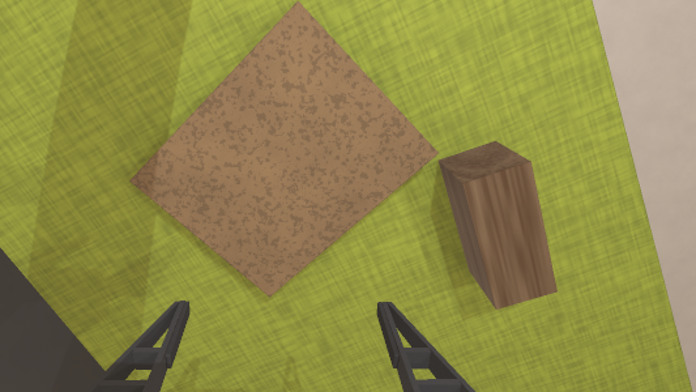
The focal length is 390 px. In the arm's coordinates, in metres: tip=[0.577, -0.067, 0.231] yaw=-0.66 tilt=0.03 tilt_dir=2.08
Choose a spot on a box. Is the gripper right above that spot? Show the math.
Box: at (285, 154)
Spot straight below the gripper: (293, 156)
Error right in the image ≈ -0.006 m
Error up in the image ≈ 0.001 m
Image right, in the arm's axes = (cos(yaw), sin(yaw)) = (cos(-0.66), sin(-0.66)) = (0.790, -0.613)
Image up, in the arm's axes = (-sin(yaw), cos(yaw)) = (0.613, 0.790)
Move = error right × image right + error up × image up = -0.006 × (0.790, -0.613) + 0.001 × (0.613, 0.790) = (-0.004, 0.004) m
Goal = tip + move = (0.577, -0.067) + (-0.004, 0.004) = (0.573, -0.063) m
Distance to move = √((-0.004)² + 0.004²) = 0.006 m
Lined up (within 0.02 m)? 0.006 < 0.02, so yes
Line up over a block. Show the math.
Block: at (499, 222)
Spot straight below the gripper: (293, 156)
Error right in the image ≈ 0.149 m
Error up in the image ≈ -0.039 m
Image right, in the arm's axes = (cos(yaw), sin(yaw)) = (cos(-0.66), sin(-0.66)) = (0.790, -0.613)
Image up, in the arm's axes = (-sin(yaw), cos(yaw)) = (0.613, 0.790)
Move = error right × image right + error up × image up = 0.149 × (0.790, -0.613) + (-0.039) × (0.613, 0.790) = (0.094, -0.122) m
Goal = tip + move = (0.577, -0.067) + (0.094, -0.122) = (0.671, -0.189) m
Distance to move = √(0.094² + (-0.122)²) = 0.154 m
Lined up already (within 0.02 m)? 0.154 ≥ 0.02, so no
